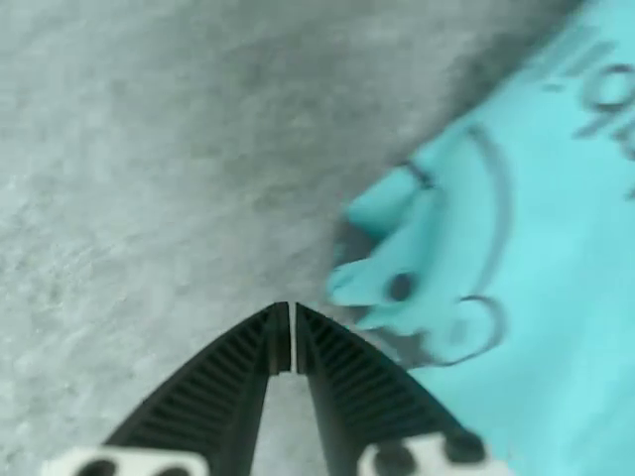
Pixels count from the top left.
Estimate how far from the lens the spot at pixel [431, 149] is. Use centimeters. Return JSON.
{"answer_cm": 15.1}
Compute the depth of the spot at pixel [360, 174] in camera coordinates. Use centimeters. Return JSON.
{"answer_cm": 16.3}
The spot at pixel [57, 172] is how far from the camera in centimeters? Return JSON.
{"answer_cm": 16.9}
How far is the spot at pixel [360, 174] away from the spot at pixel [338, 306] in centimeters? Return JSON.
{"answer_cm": 5.1}
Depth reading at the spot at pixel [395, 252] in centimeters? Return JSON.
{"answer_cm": 14.7}
